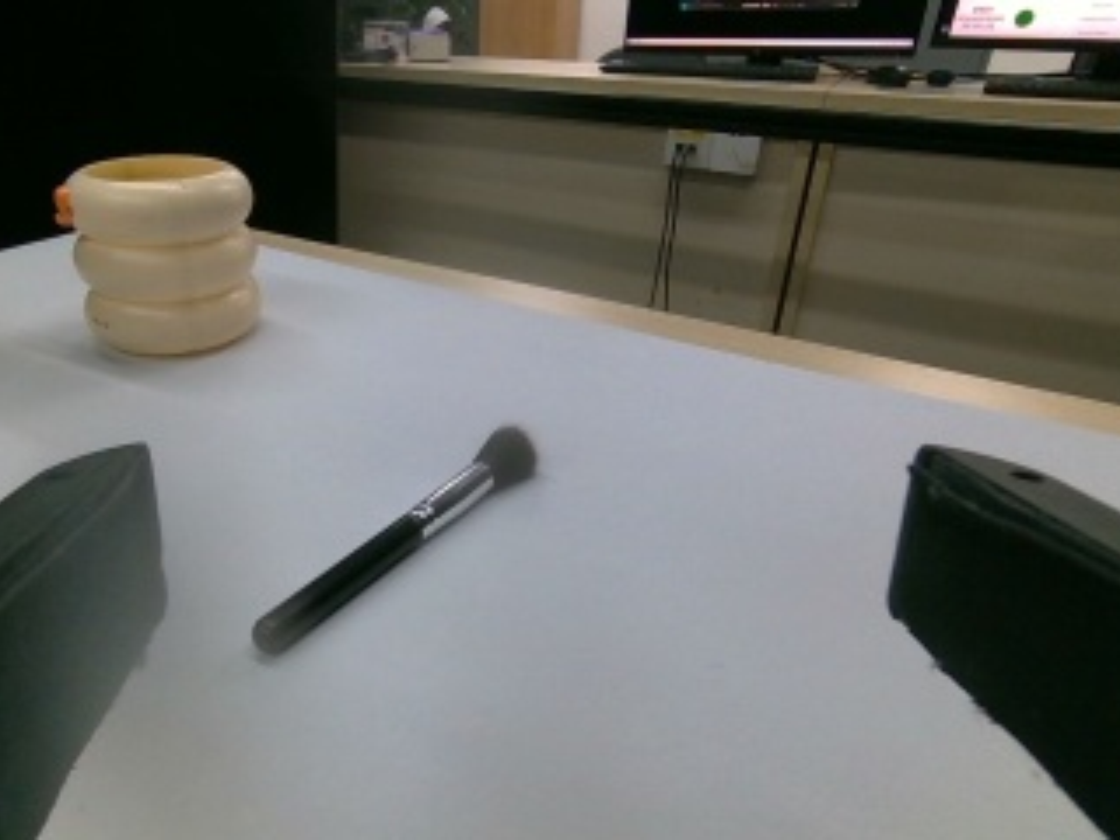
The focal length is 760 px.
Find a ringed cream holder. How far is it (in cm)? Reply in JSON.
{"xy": [159, 257], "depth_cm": 40.6}
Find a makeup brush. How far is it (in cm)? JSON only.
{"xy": [397, 533], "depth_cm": 27.9}
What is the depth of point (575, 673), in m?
0.235
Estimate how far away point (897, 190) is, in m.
1.337
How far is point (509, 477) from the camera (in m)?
0.325
